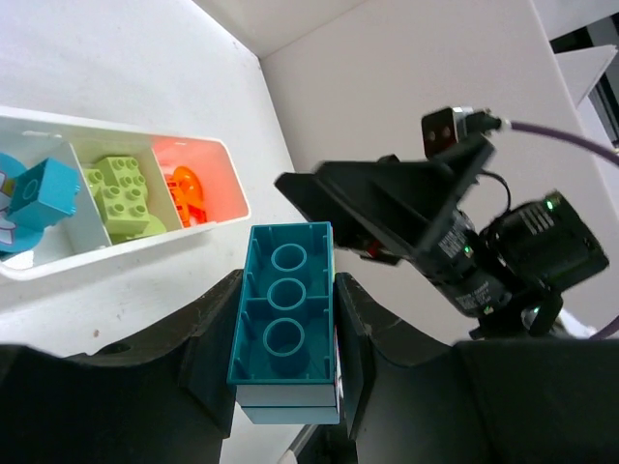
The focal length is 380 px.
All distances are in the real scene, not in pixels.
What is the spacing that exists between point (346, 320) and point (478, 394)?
0.232ft

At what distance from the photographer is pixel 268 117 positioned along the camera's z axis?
0.786 m

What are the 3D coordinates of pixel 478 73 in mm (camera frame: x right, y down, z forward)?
(330, -323, 741)

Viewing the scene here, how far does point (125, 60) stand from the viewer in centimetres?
41.9

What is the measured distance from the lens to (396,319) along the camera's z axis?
0.095m

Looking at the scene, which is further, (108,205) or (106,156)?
(106,156)

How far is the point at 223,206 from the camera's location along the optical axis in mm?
445

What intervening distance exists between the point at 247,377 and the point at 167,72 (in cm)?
48.8

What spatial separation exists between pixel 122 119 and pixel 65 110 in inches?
2.57

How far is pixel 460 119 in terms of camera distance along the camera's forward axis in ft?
1.033

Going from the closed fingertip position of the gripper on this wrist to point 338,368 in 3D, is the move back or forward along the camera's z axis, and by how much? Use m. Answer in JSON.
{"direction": "back", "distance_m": 0.026}

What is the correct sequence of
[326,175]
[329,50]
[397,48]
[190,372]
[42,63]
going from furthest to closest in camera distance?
[329,50], [397,48], [42,63], [326,175], [190,372]

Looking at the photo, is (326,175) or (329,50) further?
(329,50)

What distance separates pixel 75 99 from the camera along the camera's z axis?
1.112 ft

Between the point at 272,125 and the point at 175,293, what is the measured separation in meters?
0.514

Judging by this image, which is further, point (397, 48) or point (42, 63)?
point (397, 48)

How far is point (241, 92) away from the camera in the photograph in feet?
2.291

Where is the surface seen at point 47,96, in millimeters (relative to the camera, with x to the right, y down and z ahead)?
(-221, -118, 313)

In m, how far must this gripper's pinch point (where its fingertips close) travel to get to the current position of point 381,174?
0.110

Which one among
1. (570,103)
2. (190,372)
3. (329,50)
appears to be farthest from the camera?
(329,50)

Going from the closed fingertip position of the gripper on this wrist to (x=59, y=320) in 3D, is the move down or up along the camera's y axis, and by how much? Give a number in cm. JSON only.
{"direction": "down", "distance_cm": 4.2}

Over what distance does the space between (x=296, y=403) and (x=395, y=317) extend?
4.6 centimetres

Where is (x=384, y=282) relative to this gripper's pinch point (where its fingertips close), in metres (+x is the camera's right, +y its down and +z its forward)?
(0.163, 0.081, 0.666)

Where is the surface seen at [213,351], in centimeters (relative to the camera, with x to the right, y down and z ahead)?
(-2.3, 2.6, 8.8)

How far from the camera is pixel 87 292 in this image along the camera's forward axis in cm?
28.8

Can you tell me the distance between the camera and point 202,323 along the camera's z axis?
0.296 ft

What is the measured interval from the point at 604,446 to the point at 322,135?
0.860 metres
